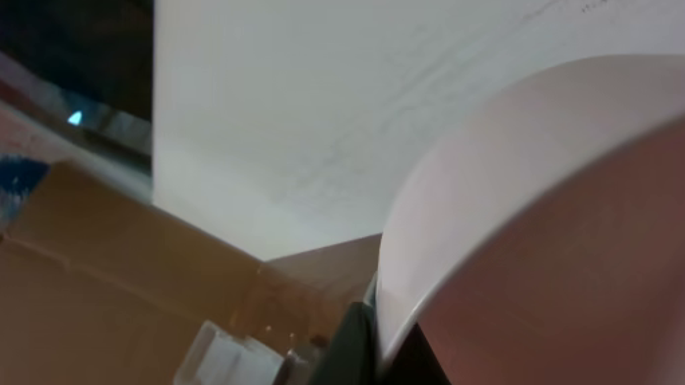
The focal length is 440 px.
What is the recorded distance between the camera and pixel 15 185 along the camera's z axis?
1.138m

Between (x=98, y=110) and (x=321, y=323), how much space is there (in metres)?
0.626

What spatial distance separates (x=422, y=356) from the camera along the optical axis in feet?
0.224

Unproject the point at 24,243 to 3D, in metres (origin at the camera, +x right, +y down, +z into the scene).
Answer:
(-0.783, 0.125, 1.120)

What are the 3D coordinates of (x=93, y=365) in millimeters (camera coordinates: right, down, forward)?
(-617, 429, 1126)

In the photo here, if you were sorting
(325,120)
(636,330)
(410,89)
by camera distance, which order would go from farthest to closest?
1. (325,120)
2. (410,89)
3. (636,330)

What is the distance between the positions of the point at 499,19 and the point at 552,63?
0.143ft

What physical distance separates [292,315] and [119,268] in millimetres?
626

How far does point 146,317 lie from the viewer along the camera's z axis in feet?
3.914

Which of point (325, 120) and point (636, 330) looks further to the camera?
point (325, 120)

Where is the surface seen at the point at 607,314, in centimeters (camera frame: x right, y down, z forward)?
(8.7, 4.0, 13.8)

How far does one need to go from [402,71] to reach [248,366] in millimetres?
741

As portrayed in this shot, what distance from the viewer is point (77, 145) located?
3.970 ft

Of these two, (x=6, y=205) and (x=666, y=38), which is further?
(x=6, y=205)

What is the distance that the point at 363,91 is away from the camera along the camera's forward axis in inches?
14.01

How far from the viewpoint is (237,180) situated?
2.350 ft

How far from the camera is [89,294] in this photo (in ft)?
3.778

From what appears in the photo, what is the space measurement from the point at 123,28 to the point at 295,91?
118.5 centimetres

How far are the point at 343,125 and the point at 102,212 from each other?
102.1 cm

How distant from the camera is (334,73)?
1.152 feet

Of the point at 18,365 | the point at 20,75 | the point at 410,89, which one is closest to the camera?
the point at 410,89

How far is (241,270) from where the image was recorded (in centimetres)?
131.2

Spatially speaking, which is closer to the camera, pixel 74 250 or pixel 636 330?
pixel 636 330
